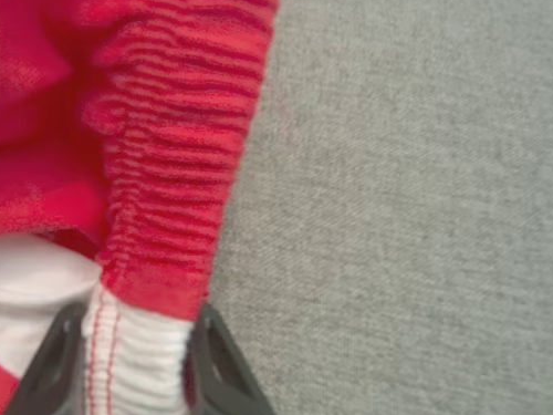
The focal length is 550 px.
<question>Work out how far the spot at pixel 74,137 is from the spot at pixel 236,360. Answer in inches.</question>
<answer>1.7 inches.</answer>
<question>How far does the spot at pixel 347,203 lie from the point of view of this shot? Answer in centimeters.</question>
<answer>13.3 centimeters.</answer>
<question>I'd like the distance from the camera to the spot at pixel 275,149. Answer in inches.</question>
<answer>5.4 inches.</answer>
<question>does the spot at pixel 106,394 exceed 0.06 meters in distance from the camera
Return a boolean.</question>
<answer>True</answer>
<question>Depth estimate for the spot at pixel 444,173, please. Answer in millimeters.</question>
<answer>147 millimeters.</answer>
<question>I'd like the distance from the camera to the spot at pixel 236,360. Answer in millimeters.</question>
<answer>80 millimeters.</answer>
